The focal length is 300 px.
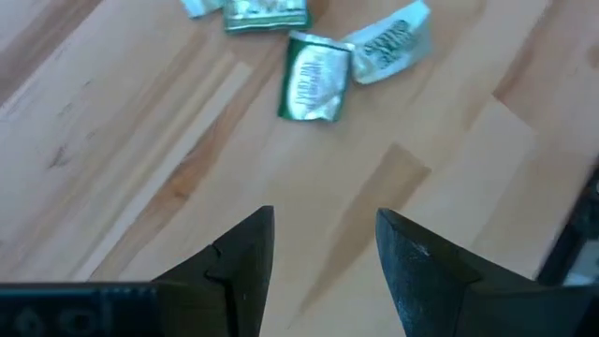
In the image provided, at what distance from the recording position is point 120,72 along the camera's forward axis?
0.543 feet

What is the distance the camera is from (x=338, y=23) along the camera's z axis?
0.190 metres

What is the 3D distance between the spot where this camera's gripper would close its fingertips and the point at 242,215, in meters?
0.077

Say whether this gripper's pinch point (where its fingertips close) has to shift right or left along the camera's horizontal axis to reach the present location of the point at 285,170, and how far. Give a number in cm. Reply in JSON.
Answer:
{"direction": "left", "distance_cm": 1.9}

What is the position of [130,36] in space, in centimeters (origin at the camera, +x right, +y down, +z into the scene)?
(-9.6, -7.5, 16.8)

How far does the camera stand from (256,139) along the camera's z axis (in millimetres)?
177

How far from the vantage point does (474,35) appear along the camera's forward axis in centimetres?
20.8

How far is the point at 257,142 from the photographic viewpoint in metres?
0.177

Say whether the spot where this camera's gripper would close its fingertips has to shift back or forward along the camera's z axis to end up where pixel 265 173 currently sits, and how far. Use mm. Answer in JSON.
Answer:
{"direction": "forward", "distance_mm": 67}

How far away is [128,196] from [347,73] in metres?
0.144

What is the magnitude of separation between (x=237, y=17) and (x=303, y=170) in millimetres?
96

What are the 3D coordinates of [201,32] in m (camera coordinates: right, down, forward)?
(-0.058, -0.081, 0.174)

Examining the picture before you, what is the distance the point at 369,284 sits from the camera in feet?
0.603

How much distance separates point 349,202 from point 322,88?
7.0 centimetres

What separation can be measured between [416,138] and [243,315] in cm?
16.3

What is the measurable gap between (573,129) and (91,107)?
31.6cm

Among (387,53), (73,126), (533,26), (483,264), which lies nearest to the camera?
(483,264)

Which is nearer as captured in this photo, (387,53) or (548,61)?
(387,53)

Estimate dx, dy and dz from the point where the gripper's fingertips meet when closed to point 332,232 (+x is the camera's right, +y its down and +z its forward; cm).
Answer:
(0.8, 1.7, 7.2)

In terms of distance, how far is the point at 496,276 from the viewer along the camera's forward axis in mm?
61

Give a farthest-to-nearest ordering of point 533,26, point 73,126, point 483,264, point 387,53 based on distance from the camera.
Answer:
point 533,26, point 387,53, point 73,126, point 483,264

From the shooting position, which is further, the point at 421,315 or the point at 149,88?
the point at 149,88

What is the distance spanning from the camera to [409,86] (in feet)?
0.644

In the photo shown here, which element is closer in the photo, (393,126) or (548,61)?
(393,126)

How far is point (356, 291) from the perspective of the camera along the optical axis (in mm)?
182

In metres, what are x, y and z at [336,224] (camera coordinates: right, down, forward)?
(0.021, 0.032, 0.182)
